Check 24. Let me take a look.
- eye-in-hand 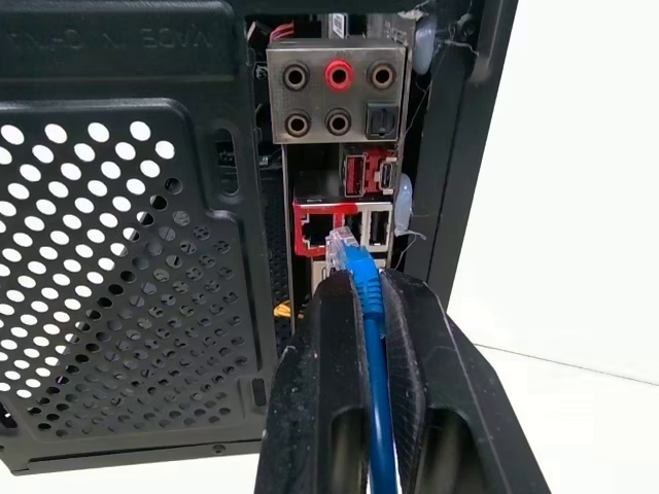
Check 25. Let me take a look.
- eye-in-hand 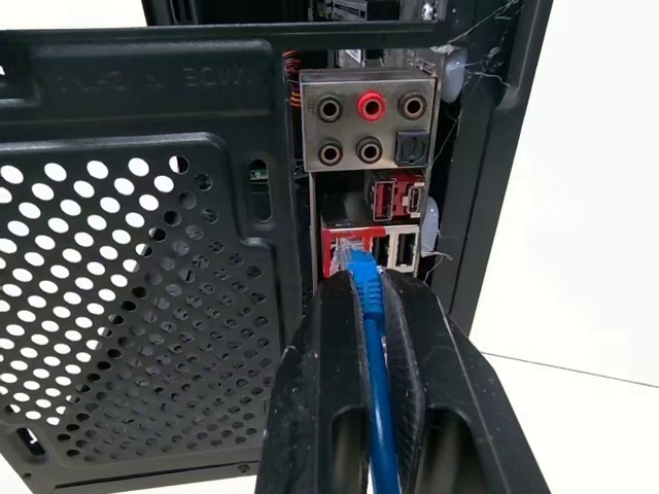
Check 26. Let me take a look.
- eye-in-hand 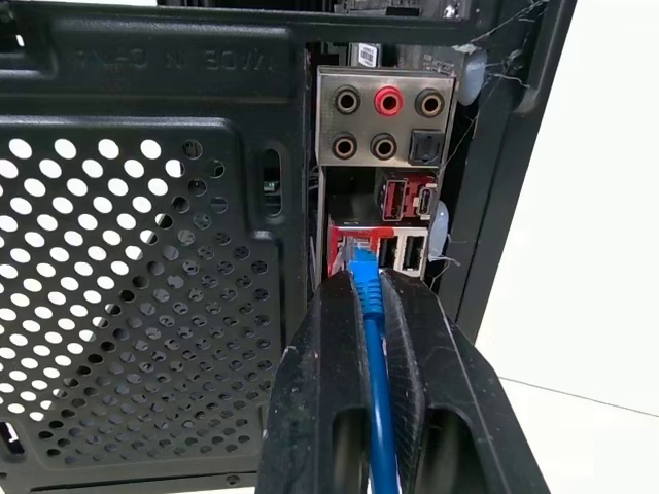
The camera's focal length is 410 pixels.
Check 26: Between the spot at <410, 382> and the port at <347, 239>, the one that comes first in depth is the spot at <410, 382>.
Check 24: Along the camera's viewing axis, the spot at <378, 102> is 11.8 centimetres out.
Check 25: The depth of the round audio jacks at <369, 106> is 12.0 centimetres.
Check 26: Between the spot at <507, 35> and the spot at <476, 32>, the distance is 0.9 centimetres.
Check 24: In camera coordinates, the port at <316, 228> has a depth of 13.6 centimetres.
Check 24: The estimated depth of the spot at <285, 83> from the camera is 11.3 centimetres.
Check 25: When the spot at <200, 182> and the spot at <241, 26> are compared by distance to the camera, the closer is the spot at <241, 26>.
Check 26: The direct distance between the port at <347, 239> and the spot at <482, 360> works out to 6.9 centimetres.
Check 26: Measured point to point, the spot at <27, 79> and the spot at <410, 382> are 11.5 centimetres apart.
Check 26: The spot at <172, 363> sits 15.7 centimetres from the camera.
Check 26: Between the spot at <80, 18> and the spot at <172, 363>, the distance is 11.8 centimetres.
